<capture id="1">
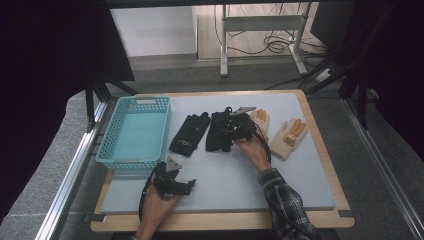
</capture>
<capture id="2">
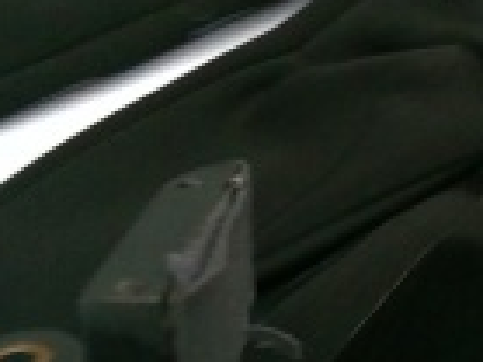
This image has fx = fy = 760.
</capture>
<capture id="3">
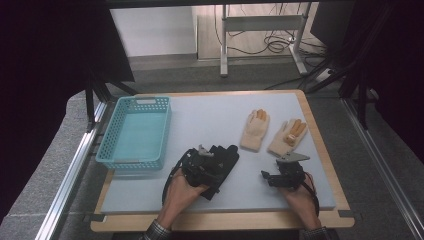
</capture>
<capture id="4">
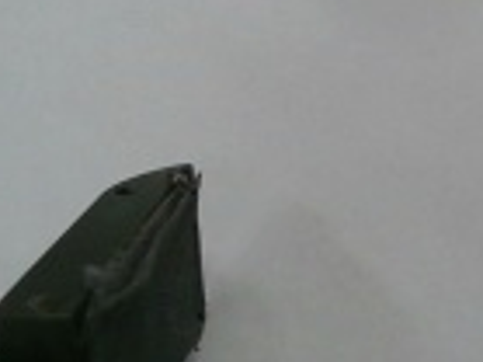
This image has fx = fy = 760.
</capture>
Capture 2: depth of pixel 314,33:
17.2 cm.
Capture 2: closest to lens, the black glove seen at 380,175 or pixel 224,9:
The black glove seen at 380,175.
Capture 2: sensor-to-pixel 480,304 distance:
11.4 cm.
